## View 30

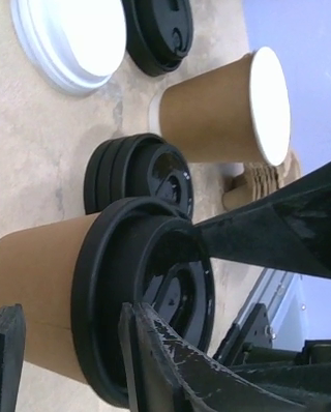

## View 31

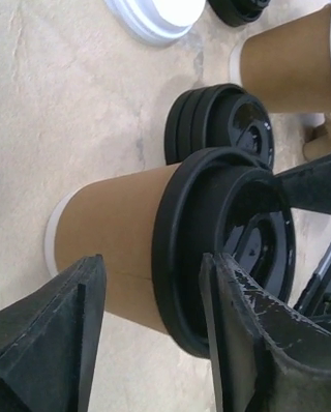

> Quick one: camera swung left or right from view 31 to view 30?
right
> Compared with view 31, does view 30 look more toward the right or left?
right
